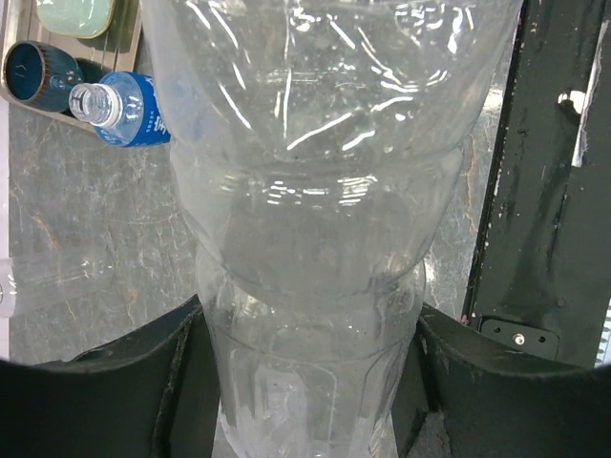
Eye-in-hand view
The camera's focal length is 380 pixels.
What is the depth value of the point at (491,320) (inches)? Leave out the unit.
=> 15
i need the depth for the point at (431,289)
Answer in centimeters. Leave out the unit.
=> 40
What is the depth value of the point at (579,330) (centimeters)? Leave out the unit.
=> 36
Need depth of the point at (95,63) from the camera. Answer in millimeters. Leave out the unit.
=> 515
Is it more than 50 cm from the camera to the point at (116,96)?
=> Nope
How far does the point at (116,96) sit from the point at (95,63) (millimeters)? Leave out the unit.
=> 312
